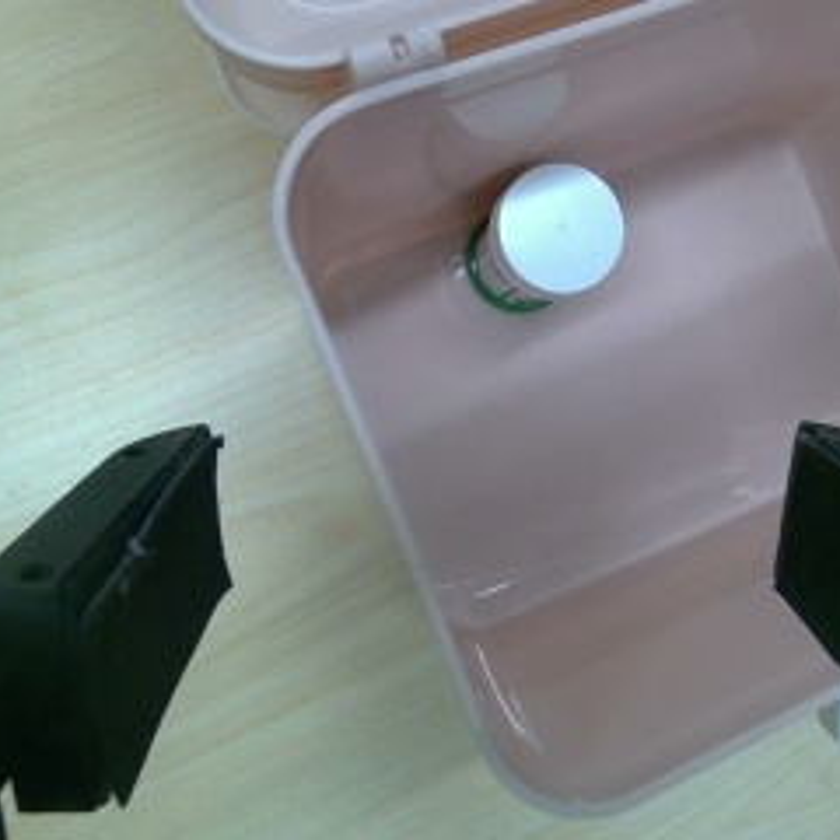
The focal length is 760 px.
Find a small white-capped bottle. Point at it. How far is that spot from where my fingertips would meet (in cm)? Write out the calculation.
Where the fingertips would meet: pixel (492, 470), depth ~ 11.4 cm
Small white-capped bottle: pixel (544, 239), depth ~ 23.0 cm
Ahead = object depth - fingertip depth = 23.0 - 11.4 = 11.6 cm
Right of the fingertips ~ 2.6 cm
Down from the fingertips ~ -6.2 cm
Total distance = sqrt(ahead**2 + right**2 + down**2) = sqrt(11.6**2 + 2.6**2 + (-6.2)**2) = 13.4 cm
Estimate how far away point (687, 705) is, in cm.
18.5
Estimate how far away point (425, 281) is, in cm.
28.0
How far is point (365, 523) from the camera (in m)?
0.277
